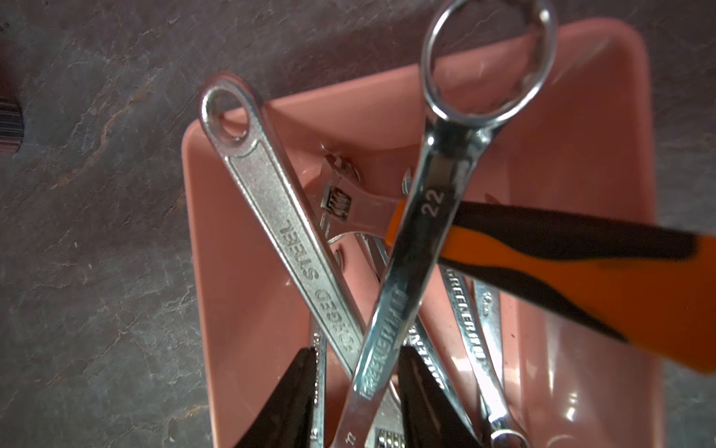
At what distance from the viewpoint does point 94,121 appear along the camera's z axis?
24.8 centimetres

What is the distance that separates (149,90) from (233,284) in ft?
0.693

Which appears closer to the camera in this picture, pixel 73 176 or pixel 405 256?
pixel 405 256

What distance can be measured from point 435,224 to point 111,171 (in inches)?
12.26

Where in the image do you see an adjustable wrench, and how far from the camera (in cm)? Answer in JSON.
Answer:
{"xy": [279, 201], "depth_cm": 10.2}

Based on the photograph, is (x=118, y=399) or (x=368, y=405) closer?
(x=368, y=405)

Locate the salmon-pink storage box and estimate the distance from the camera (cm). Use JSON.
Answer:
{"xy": [241, 241], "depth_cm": 13.0}

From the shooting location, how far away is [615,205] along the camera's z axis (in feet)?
0.235

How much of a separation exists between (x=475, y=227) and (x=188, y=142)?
11.9 centimetres

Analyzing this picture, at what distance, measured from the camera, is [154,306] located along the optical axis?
0.781ft

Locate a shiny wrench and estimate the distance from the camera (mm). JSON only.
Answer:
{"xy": [420, 232], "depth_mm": 90}

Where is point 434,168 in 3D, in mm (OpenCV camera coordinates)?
(26, -15, 81)

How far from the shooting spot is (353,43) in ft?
0.559

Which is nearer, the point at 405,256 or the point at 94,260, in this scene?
the point at 405,256

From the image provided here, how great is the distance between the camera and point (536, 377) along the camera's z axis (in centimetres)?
14.1

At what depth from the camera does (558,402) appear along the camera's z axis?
4.74 inches

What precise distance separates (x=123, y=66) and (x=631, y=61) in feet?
1.131

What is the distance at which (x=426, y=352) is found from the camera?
14.9 cm

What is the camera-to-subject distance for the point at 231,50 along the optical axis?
0.199m

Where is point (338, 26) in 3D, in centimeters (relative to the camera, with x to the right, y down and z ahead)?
(-1.0, -12.4, 17.3)
